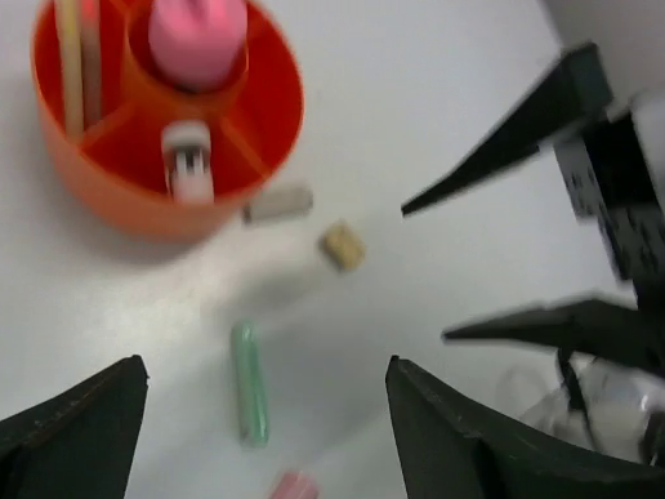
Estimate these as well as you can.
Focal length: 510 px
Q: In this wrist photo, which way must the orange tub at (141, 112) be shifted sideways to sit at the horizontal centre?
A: right
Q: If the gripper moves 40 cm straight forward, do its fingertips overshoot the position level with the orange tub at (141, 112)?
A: yes
